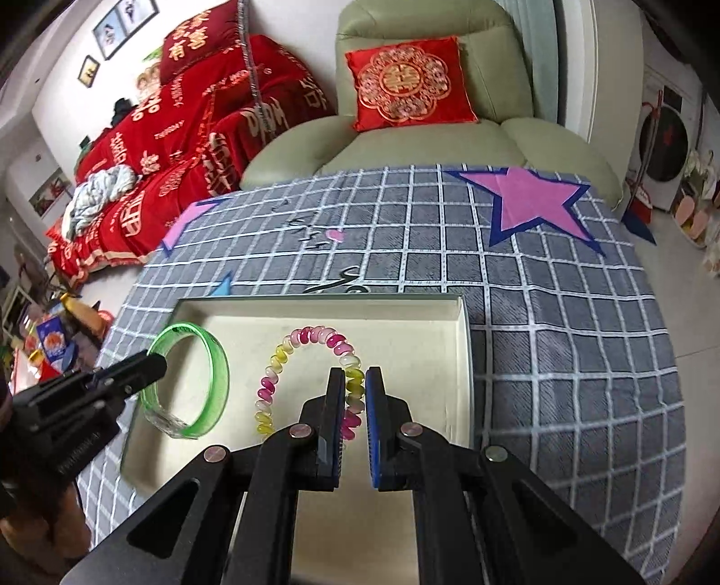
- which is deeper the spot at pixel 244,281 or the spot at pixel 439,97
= spot at pixel 439,97
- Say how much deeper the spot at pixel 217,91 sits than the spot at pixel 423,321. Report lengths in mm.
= 459
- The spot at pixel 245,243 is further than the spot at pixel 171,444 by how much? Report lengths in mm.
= 158
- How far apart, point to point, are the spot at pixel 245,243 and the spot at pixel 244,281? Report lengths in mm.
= 72
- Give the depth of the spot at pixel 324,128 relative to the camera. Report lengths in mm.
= 771
